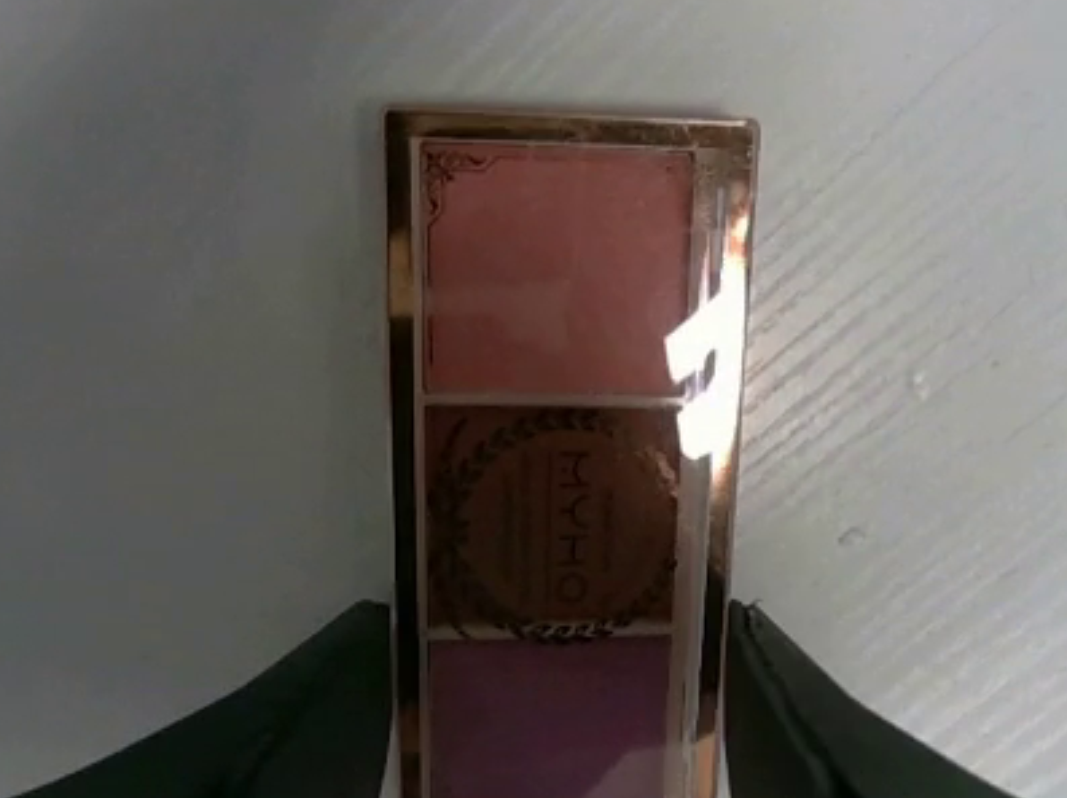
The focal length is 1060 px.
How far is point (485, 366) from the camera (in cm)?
13.5
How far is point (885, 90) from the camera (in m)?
0.137
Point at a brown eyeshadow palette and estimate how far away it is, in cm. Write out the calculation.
Pixel: (568, 251)
Opposite edges: (396, 490), (732, 490)
Span in the image = 732 - 396 = 336 px
Real span: about 4.5 cm
Depth = focal length * real span / span in the image = 1060 * 4.5 / 336 = 14.2 cm
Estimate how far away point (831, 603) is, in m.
0.156
